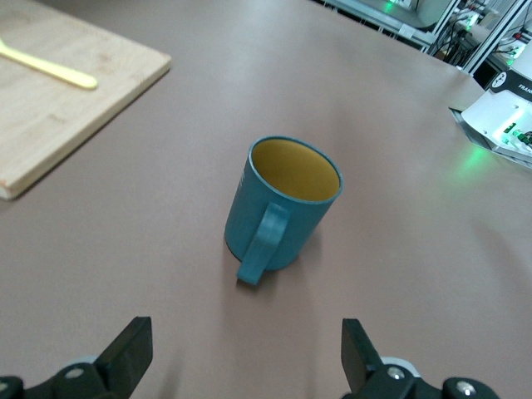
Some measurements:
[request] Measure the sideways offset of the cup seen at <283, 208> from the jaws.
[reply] Right 2.1 centimeters
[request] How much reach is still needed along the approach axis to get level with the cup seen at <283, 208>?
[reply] 7.4 centimeters
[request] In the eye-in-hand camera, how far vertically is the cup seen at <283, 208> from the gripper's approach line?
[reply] Up 5.2 centimeters
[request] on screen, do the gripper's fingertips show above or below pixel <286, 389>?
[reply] Above
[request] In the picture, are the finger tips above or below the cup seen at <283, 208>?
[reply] Below
